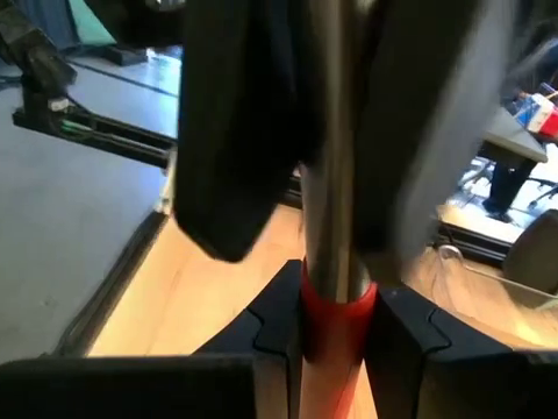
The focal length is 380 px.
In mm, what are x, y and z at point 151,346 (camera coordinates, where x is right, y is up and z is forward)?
(-126, -136, 377)

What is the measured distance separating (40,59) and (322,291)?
2.014 ft

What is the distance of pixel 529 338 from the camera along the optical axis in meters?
0.535

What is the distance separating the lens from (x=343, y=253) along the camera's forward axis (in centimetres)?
6.8

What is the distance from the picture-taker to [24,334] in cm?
118.5

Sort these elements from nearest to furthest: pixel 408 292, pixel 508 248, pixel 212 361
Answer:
pixel 212 361, pixel 408 292, pixel 508 248

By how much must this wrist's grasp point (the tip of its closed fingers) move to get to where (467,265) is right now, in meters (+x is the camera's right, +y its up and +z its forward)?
(0.316, -0.080, 0.533)

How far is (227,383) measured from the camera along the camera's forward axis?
0.114 feet

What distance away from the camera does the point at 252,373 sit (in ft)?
0.112

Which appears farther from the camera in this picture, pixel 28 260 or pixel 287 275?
pixel 28 260

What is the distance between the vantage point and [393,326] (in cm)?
7.0

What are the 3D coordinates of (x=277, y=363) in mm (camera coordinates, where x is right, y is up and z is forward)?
(0, -21, 52)

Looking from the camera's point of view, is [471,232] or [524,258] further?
[471,232]

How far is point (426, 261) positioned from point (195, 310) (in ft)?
1.292

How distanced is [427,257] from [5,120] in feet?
7.643

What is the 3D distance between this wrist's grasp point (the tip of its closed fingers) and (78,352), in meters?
0.337

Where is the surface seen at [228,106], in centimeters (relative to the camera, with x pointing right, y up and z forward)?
(-0.6, 1.2, 4.6)

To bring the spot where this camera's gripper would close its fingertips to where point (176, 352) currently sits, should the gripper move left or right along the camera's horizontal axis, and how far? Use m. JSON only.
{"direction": "left", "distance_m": 0.117}

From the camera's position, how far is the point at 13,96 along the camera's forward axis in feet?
7.577

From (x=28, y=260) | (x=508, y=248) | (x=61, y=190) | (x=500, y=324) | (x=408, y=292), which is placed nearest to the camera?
(x=408, y=292)

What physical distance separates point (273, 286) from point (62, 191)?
193.2cm

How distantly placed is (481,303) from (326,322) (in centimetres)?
59.3

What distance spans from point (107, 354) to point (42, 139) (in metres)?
2.054

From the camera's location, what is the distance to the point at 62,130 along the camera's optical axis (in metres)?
0.611

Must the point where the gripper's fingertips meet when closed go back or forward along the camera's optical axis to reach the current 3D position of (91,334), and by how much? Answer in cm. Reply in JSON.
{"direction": "forward", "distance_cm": 26.2}

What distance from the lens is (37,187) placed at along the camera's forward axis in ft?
5.652

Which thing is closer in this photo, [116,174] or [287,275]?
[287,275]
